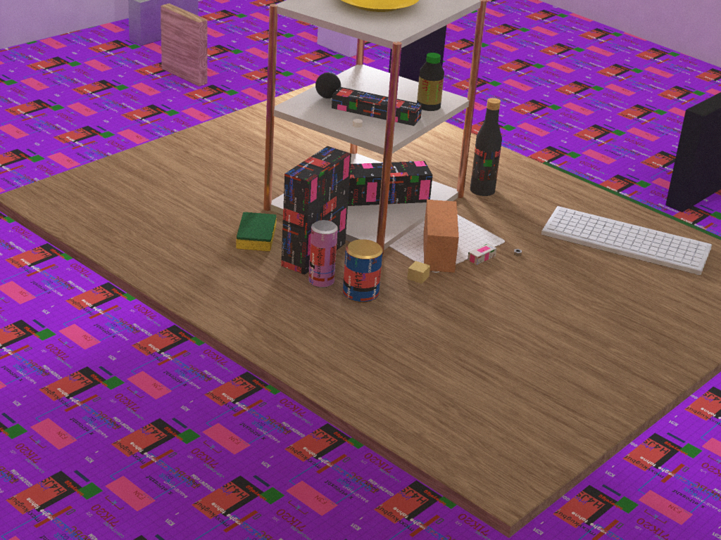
**Question:** Taking depth into account, what's the distance between the block at [418, 272] and the bottle at [431, 83] (cm)? Tell me briefly.
**Answer:** The distance is about 43 centimetres.

**Question:** Taking depth into account, what's the distance between the can at [322, 254] and the ball at [327, 84] (cm)? Tell me briefly.
**Answer:** The distance is about 43 centimetres.

**Question:** Taking depth into account, what's the distance between the surface at [642, 297] and the surface at [310, 159] (cm)? Tell me briefly.
**Answer:** The distance is about 75 centimetres.

**Question:** Taking depth into account, what's the distance between the surface at [34, 168] and the surface at [281, 351] (cm)? Tell me briefly.
**Answer:** The distance is about 255 centimetres.

**Question:** Taking depth into account, what's the distance between the surface at [293, 241] and the surface at [530, 414] (cm)? Tell me briefly.
**Answer:** The distance is about 64 centimetres.

**Question:** Checking: how far is the ball at [327, 84] from my camera right now (cm)? Tell me briefly.
**Answer:** Roughly 281 centimetres.

